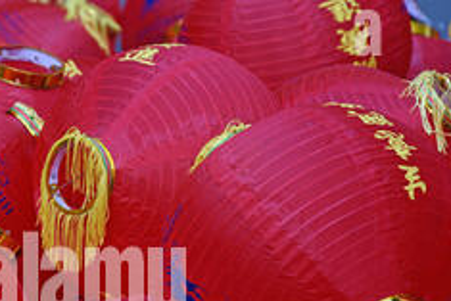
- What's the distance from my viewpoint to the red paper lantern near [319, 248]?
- 1.35 m.
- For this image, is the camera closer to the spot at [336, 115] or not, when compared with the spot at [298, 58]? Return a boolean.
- True
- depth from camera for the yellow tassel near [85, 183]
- 1.53 m.
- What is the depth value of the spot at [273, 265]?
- 1.36 m.
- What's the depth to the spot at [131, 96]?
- 1.53 m.
